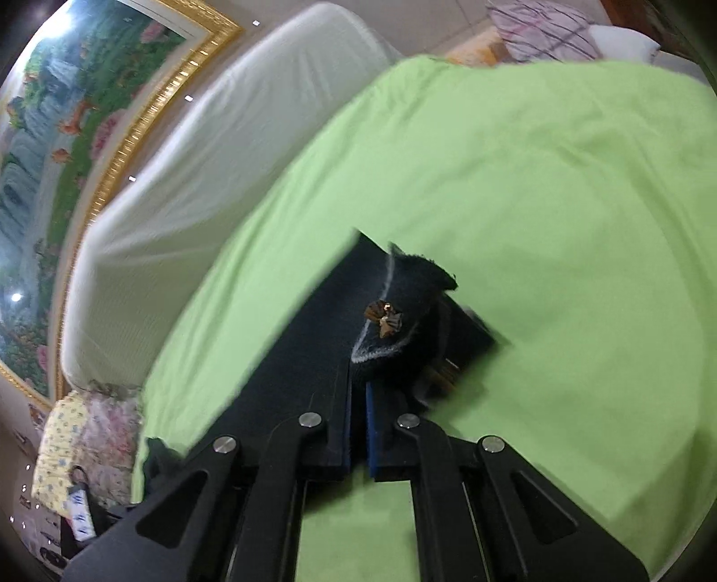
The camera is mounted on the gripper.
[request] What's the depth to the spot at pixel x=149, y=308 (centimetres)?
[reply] ~53.6 centimetres.
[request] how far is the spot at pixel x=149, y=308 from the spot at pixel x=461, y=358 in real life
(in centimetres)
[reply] ~69.4 centimetres.
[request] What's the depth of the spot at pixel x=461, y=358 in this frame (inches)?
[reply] ~4.7 inches.
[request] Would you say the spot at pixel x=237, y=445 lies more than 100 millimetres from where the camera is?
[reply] No.
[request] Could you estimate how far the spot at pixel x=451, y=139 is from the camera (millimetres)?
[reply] ~232 millimetres.
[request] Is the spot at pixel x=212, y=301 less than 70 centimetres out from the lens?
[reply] Yes.
